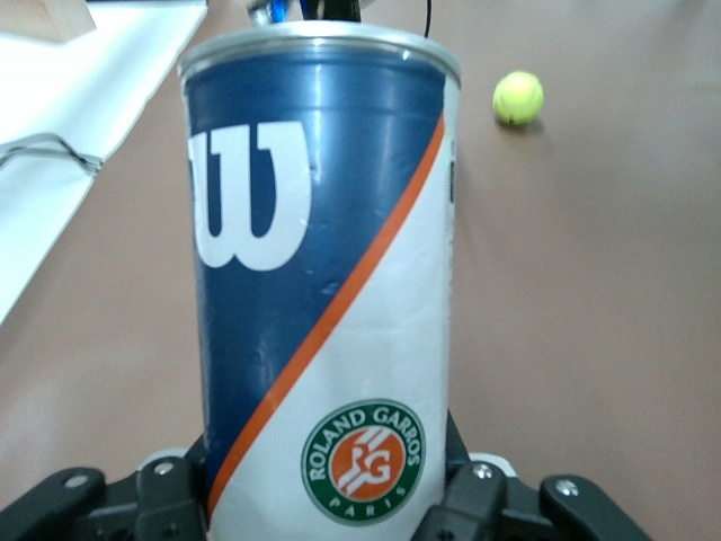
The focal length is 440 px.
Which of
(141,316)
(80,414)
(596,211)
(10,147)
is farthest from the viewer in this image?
(10,147)

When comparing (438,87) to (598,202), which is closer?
(438,87)

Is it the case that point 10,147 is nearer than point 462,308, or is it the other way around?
point 462,308

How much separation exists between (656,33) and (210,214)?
1071 mm

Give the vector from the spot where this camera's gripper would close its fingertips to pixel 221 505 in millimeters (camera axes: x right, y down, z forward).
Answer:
(-24, -7, -61)

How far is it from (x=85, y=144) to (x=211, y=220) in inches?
28.41

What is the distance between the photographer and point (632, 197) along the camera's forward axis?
1.752 feet

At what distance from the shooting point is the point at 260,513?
0.317 feet

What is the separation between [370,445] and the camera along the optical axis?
0.095 metres

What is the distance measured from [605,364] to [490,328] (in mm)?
104

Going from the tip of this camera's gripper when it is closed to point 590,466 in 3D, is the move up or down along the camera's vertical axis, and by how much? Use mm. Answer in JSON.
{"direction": "down", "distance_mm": 84}

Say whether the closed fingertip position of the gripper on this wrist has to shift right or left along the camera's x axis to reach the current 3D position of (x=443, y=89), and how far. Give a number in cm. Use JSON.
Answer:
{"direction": "right", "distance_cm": 2.7}

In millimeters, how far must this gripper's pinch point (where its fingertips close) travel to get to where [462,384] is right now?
239

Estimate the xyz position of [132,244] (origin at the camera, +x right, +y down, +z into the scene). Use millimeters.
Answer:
(-274, -37, 514)

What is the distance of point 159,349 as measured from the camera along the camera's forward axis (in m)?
0.416

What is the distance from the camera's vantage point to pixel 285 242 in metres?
0.088

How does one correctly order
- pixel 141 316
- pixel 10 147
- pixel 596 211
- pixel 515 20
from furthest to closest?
pixel 515 20, pixel 10 147, pixel 596 211, pixel 141 316

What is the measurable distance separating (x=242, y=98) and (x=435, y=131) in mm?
40

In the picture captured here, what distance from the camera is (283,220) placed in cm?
8.7

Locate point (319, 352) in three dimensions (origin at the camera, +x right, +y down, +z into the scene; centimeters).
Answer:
(-0.9, 1.6, 9.1)

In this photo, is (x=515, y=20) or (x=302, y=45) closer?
(x=302, y=45)

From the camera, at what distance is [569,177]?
0.566m

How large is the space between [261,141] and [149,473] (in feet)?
0.285

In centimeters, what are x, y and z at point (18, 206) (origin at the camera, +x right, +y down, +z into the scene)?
(-45.4, -9.0, 56.9)

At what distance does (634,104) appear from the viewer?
678 millimetres

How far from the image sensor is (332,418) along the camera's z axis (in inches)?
3.65

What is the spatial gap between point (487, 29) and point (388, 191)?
3.187ft
